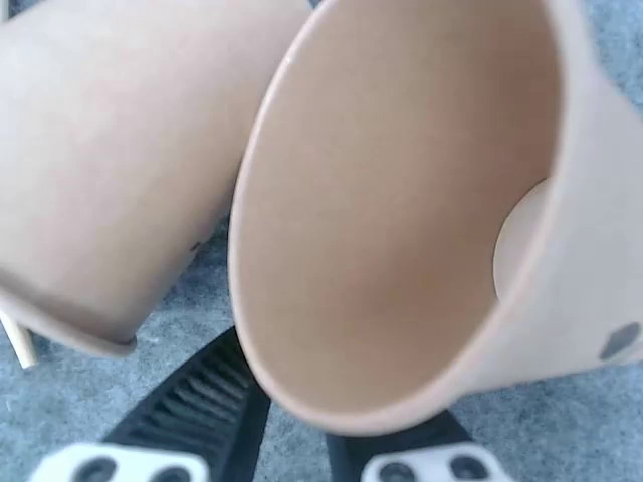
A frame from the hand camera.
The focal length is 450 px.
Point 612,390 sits 13.9 cm from the camera.
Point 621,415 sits 13.8 cm from the camera.
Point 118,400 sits 14.4 cm from the camera.
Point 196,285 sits 14.9 cm from the camera.
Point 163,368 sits 14.4 cm from the camera.
